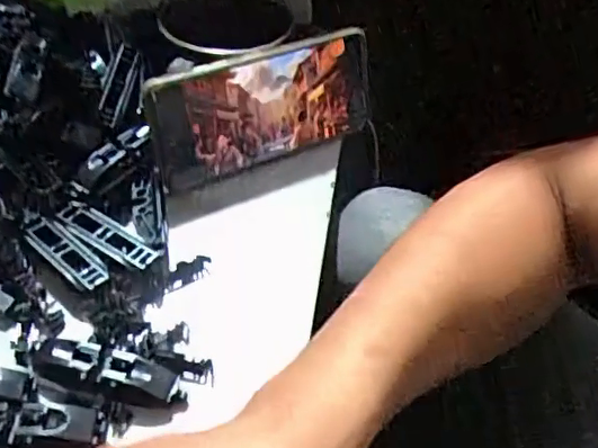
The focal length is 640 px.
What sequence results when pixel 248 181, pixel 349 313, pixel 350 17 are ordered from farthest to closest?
pixel 350 17 > pixel 248 181 > pixel 349 313

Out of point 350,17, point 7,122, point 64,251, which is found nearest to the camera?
point 64,251

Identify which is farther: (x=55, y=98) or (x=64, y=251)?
(x=55, y=98)

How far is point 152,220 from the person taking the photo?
39.1cm

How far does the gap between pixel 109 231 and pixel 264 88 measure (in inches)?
5.47

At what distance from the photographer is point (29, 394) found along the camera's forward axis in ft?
1.025

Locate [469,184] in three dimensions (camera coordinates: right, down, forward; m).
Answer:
(0.102, -0.024, 0.380)

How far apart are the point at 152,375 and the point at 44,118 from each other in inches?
7.64

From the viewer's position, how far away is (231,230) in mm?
428

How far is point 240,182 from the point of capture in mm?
445

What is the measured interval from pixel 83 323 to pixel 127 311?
0.076 ft

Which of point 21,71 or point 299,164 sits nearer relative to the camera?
point 21,71

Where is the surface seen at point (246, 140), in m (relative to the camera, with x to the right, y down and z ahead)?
(-0.036, -0.057, 0.438)

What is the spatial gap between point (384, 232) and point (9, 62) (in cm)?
27.5

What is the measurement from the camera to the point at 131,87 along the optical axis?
452mm

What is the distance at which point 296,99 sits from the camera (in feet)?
1.457

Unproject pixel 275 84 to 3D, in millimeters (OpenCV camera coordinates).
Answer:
(-16, -94, 432)

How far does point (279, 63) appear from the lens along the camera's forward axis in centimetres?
42.5

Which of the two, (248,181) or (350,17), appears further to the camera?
(350,17)

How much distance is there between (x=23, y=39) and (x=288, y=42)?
0.184m

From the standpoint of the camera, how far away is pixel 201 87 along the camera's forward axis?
40.7cm

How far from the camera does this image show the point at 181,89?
40.1 centimetres

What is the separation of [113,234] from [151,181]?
1.88 inches
